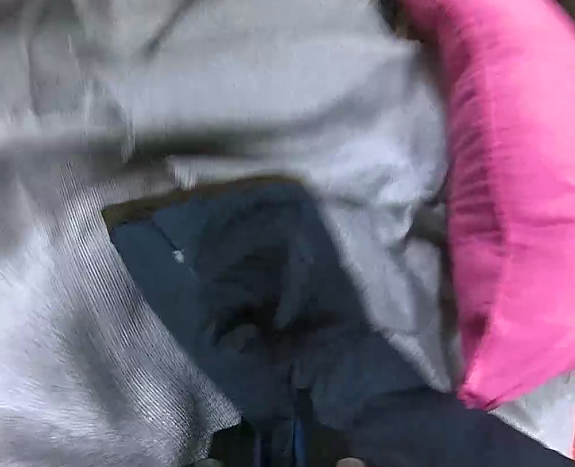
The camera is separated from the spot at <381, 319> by 20.6 centimetres.
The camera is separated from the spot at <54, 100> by 12.8 centimetres.
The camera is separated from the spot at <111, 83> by 15.1 centimetres.
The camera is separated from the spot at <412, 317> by 23.0 centimetres.
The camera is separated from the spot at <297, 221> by 16.0 centimetres.
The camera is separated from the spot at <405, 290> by 23.8 centimetres.
